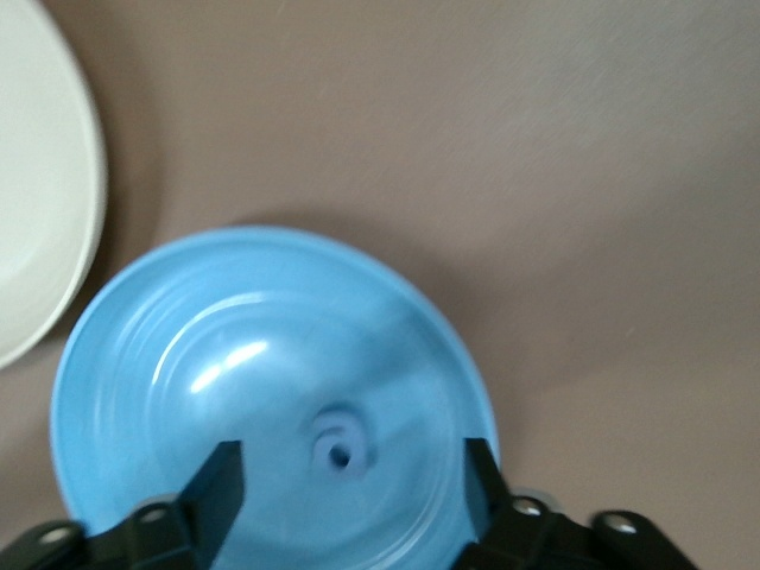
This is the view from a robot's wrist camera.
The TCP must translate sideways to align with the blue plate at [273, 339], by 0.038 m left.
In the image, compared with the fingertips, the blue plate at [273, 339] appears higher.
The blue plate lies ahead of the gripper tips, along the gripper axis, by 0.049 m.
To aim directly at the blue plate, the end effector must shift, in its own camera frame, up.
